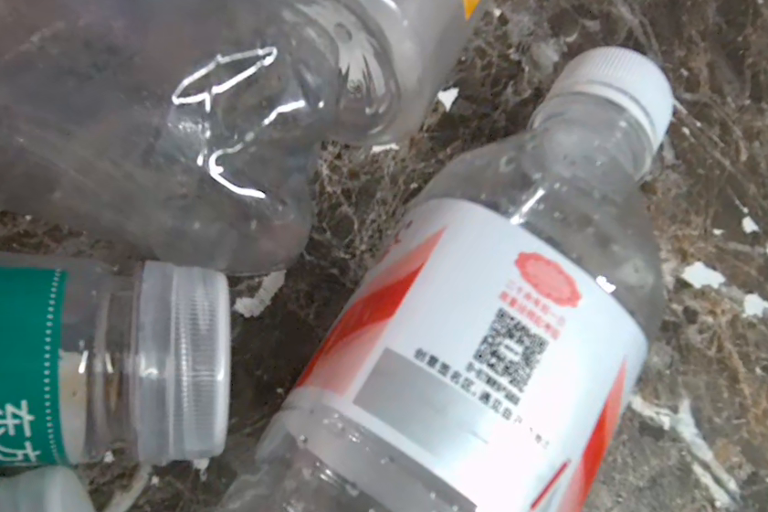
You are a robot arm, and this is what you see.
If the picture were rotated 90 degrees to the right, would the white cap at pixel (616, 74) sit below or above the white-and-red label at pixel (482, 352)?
Below.
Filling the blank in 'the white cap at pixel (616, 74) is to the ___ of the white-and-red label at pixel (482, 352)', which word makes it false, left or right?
Left.
